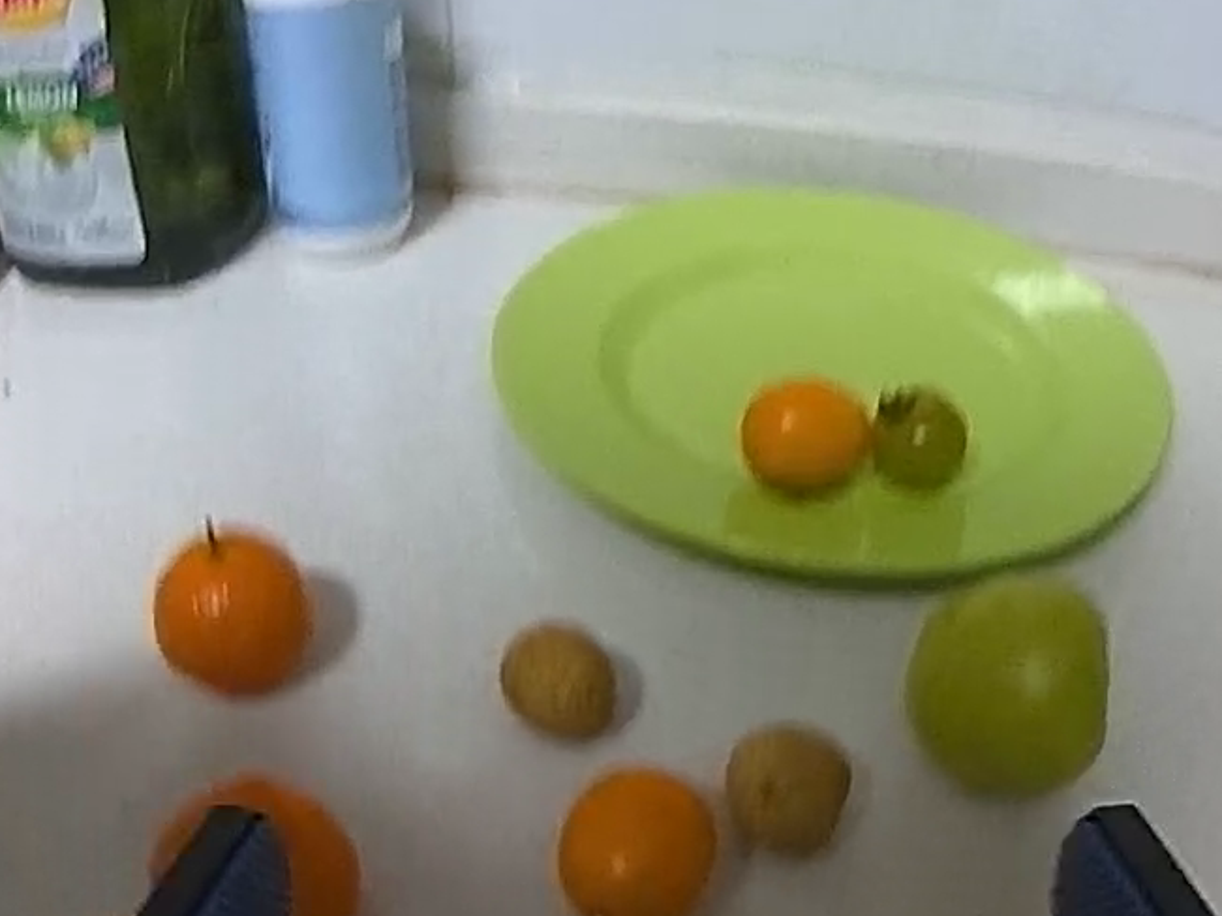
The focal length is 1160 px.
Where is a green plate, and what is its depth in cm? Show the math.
Position in the image: (641, 333)
Endpoints: (495, 376), (1172, 396)
Apparent size = √((1172 - 495)² + (396 - 376)²) = 677 px
Real size ≈ 21.7 cm
Distance = focal length × real size / apparent size = 1160 × 21.7 / 677 = 37.2 cm
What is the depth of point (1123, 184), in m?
0.447
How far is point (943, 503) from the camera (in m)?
0.322
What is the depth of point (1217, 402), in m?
0.385
